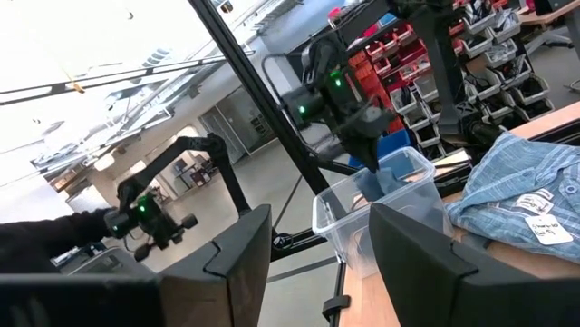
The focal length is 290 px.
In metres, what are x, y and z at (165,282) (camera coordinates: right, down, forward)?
(-0.015, 0.014, 0.035)

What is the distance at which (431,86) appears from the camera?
2135 mm

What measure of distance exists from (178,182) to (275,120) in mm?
5229

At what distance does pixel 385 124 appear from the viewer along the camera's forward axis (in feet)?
1.697

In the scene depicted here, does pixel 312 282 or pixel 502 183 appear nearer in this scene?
pixel 502 183

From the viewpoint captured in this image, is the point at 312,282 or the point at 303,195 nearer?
the point at 312,282

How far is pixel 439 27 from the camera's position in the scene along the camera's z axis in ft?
1.875

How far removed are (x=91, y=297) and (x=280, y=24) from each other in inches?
225.41

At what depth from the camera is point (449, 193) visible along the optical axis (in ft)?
2.208

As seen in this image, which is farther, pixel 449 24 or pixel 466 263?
pixel 449 24

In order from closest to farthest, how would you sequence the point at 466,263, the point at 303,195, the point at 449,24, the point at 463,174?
the point at 466,263, the point at 449,24, the point at 463,174, the point at 303,195

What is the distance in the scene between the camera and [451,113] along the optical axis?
615 millimetres

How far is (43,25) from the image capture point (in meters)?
2.791

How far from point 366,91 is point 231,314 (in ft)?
9.361

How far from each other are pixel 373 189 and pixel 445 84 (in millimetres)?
266

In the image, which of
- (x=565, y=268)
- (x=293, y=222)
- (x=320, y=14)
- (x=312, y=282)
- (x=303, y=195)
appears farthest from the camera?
(x=320, y=14)

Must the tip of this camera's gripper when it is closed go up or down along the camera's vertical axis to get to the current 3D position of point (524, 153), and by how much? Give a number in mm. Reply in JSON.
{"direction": "up", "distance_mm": 40}

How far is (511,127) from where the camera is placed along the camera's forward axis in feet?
6.732

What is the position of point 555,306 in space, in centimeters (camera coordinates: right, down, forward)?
(3.5, 1.9, 3.9)

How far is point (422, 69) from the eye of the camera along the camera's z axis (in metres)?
2.137

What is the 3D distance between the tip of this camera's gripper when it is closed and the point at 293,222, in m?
3.247

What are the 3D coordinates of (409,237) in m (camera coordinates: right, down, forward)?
(0.031, 0.019, 0.076)

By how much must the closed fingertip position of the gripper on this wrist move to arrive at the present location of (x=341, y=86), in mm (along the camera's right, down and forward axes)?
(82, -161, 425)

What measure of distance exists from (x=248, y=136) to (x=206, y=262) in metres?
5.646

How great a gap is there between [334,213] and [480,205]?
320 mm

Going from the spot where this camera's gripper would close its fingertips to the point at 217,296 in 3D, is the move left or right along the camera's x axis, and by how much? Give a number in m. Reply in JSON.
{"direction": "left", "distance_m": 0.024}

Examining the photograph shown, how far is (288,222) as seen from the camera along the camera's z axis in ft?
11.077
